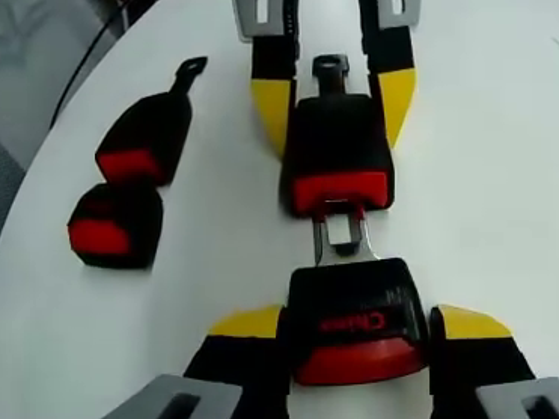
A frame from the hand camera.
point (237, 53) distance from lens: 279 mm.
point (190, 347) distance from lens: 135 mm.
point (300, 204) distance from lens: 153 mm.
